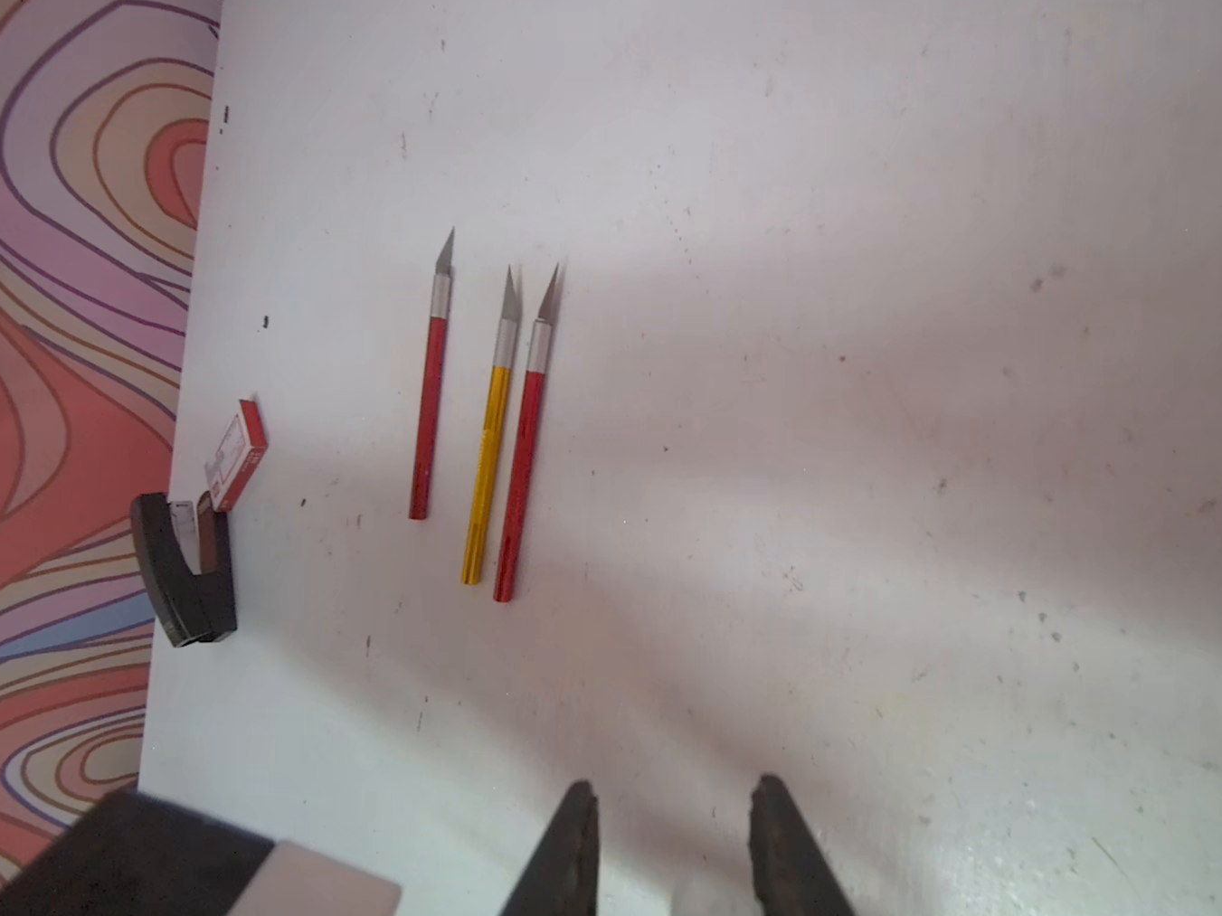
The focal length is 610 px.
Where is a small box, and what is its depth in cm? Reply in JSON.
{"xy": [241, 450], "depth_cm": 41.1}
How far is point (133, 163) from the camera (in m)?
0.52
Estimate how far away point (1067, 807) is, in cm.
15.3
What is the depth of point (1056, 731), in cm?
15.5
